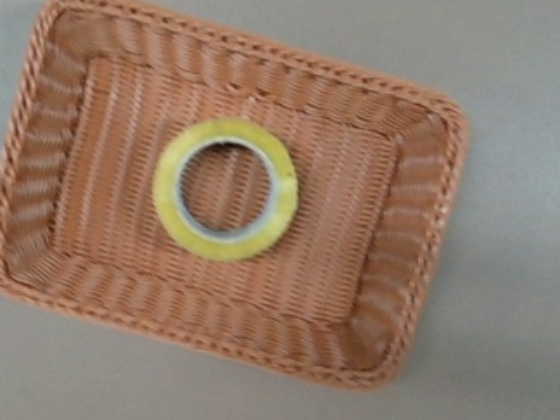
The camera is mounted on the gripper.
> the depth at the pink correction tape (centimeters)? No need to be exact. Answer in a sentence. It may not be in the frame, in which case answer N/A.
N/A
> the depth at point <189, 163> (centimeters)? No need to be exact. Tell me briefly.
Roughly 57 cm from the viewpoint.
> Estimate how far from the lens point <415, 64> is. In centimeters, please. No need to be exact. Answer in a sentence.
Point <415, 64> sits about 59 cm away.
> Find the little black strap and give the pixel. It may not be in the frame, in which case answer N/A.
N/A
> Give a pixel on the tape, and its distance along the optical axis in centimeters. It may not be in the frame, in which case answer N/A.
<227, 189>, 58 cm
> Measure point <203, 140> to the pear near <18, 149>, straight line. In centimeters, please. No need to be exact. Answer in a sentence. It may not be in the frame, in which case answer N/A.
N/A
